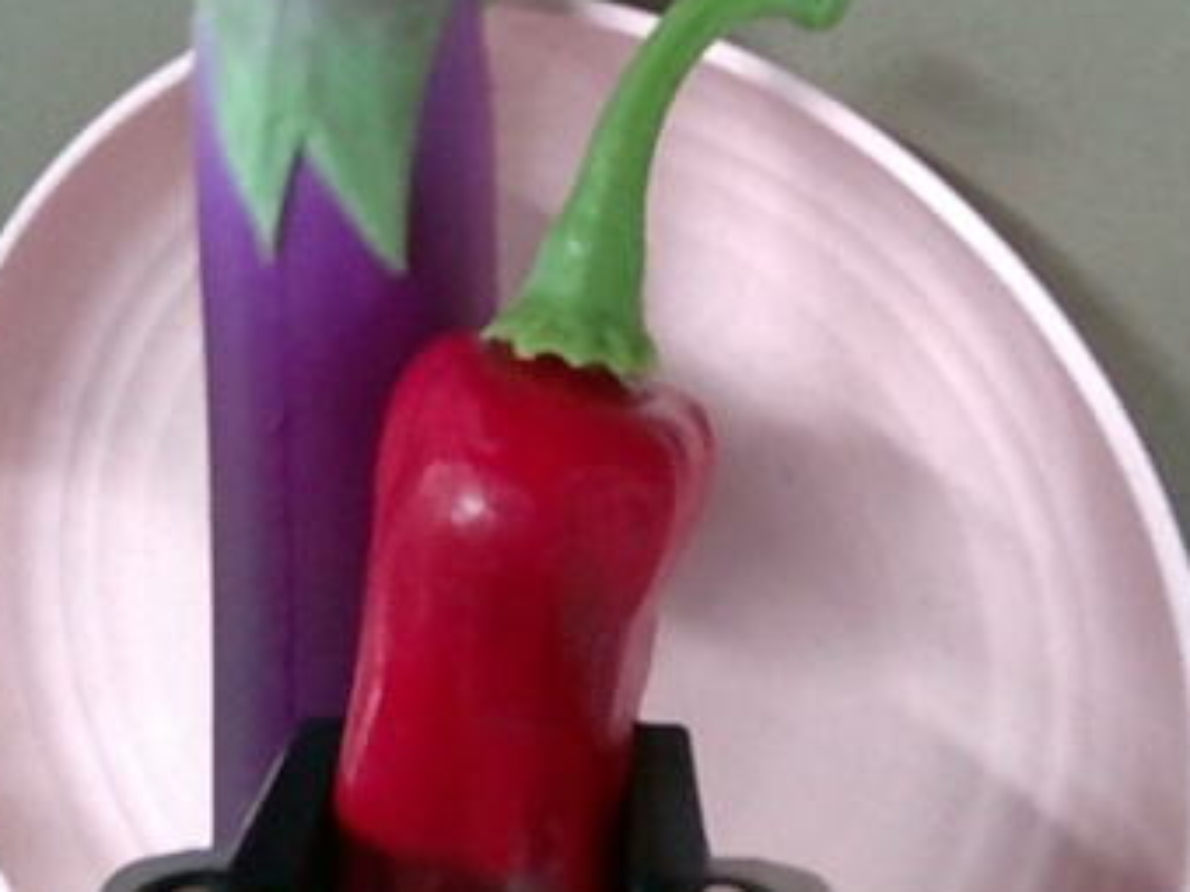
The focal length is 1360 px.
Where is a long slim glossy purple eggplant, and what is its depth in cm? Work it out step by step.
Position in the image: (337, 260)
Endpoints: (197, 209), (491, 209)
Size in the image = 491 - 197 = 294 px
True size: about 3.3 cm
Distance from the camera = focal length * true size / size in the image = 1360 * 3.3 / 294 = 15.3 cm
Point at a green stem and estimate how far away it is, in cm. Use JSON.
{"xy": [603, 243], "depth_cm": 14.0}
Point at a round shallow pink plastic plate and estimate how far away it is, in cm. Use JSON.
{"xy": [950, 606], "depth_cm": 18.5}
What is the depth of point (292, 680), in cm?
16.3
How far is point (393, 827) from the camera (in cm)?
12.8
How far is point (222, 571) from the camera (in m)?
0.165
